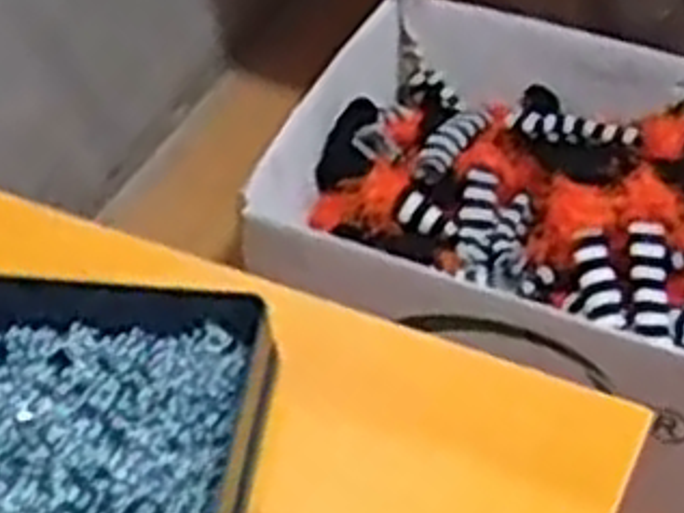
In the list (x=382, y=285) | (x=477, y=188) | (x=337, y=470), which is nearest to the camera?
(x=337, y=470)

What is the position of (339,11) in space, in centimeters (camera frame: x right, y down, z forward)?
(-0.2, -32.8, 179.1)

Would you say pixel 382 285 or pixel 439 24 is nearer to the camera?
pixel 382 285

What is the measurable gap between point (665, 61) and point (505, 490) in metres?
0.60

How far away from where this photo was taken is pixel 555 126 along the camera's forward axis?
977mm

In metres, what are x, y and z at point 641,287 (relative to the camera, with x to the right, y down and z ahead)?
(0.197, 0.021, 0.871)

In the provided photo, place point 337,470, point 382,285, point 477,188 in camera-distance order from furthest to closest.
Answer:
point 477,188
point 382,285
point 337,470

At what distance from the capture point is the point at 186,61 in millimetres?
1338

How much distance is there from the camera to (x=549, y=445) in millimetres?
459

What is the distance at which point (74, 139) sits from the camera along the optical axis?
1.16 metres

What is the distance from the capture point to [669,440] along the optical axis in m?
0.83

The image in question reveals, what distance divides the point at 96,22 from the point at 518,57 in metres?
0.37

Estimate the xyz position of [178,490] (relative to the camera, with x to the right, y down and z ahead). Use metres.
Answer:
(-0.053, 0.076, 0.443)

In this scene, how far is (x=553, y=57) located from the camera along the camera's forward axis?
1.01 metres

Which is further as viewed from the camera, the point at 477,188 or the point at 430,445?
the point at 477,188

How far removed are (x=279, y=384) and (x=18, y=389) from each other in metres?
0.09

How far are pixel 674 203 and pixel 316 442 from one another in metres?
0.49

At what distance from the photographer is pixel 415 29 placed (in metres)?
1.06

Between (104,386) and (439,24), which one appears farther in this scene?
(439,24)

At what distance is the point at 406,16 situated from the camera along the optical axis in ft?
3.47

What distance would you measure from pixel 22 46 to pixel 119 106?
6.28 inches

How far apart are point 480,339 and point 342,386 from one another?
0.38 metres

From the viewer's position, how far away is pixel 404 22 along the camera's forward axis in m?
1.06
